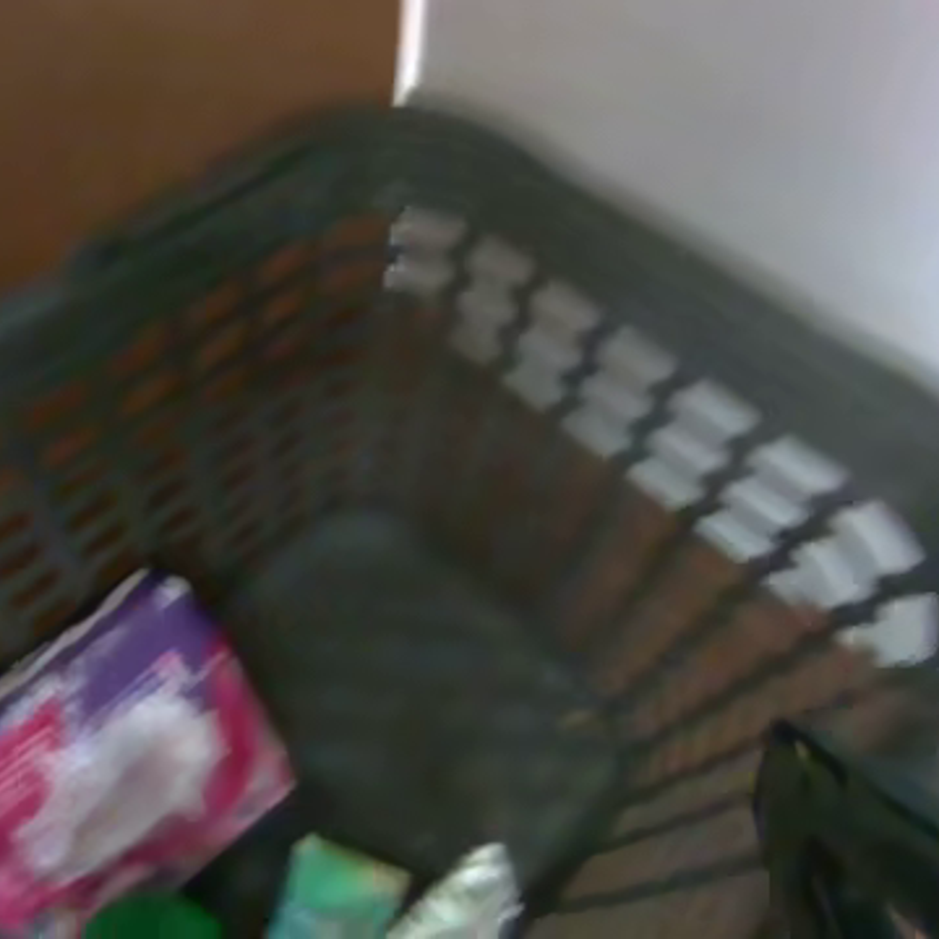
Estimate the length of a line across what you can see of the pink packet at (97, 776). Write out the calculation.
Actual size ≈ 11.1 cm
Endpoints: (22, 666), (167, 879)
Size in pixels = √((167 - 22)² + (879 - 666)²) = 258 px
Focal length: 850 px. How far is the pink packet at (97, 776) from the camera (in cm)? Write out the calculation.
Depth = focal length · actual size / size in pixels = 850 · 11.1 / 258 = 36.6 cm
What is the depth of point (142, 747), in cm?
35.8
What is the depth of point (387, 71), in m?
0.517
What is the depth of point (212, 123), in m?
0.436
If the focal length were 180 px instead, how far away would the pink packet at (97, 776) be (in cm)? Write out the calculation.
Depth = focal length · actual size / size in pixels = 180 · 11.1 / 258 = 7.7 cm
